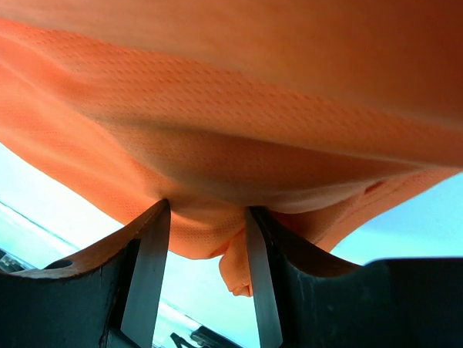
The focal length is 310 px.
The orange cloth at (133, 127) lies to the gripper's left.
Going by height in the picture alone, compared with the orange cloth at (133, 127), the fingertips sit lower.
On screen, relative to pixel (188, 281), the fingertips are higher.
